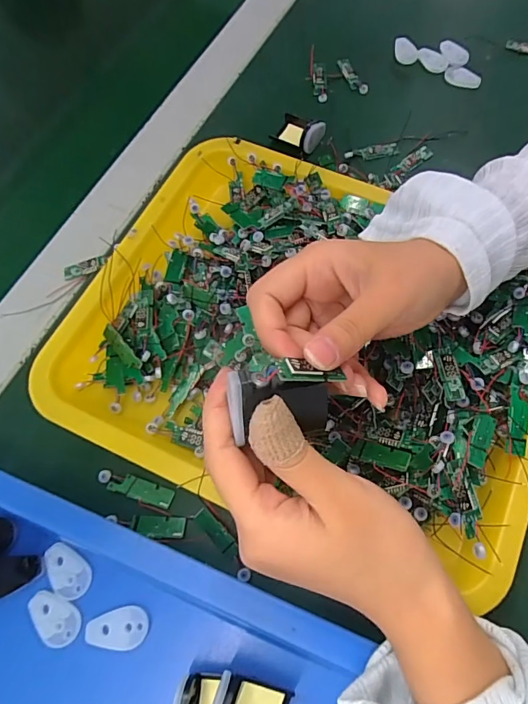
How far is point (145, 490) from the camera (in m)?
0.29
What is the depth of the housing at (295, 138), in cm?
39.7
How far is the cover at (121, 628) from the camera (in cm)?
25.7
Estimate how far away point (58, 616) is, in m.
0.26
